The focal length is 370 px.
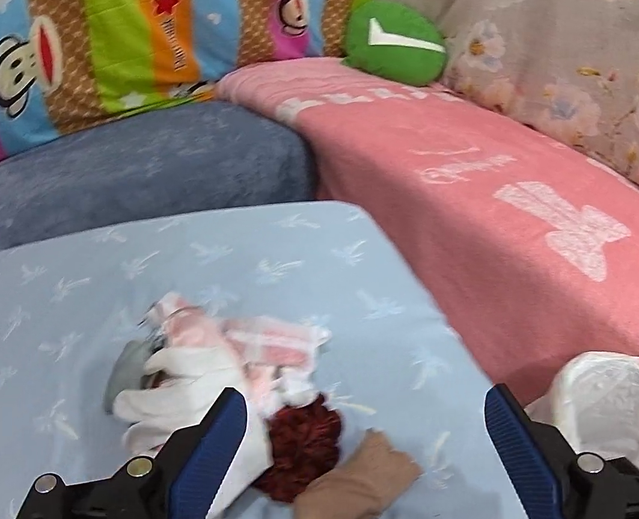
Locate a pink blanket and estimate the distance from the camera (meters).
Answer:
[569, 234], 0.458 meters

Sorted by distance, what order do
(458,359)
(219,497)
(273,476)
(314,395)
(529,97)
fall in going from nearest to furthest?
(219,497) < (273,476) < (314,395) < (458,359) < (529,97)

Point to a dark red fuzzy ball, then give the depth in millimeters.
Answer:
[302, 454], 222 millimeters

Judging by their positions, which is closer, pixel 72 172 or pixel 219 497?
pixel 219 497

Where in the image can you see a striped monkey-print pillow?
(118,0)

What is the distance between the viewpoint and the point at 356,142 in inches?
24.91

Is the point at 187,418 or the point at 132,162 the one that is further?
the point at 132,162

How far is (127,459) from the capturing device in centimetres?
22.3

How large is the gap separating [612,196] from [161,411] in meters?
0.870

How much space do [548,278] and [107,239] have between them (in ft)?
1.845

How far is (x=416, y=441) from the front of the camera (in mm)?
258

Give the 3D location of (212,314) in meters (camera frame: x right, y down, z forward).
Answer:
(-0.104, 0.052, 0.345)

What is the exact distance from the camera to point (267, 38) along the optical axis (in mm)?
910

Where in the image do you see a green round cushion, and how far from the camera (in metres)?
(395,45), 1.030 metres

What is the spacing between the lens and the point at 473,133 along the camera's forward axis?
0.746 meters

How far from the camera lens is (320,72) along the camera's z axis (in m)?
0.978

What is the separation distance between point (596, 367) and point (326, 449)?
313 mm

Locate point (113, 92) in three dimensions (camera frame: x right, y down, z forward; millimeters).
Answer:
(-504, -407, 728)

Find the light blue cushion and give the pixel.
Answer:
[28, 379]

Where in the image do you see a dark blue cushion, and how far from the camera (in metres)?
[136, 186], 0.563 metres

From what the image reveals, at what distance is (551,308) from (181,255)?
1.500 ft

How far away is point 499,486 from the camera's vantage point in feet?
0.733

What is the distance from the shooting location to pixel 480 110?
93.0 centimetres
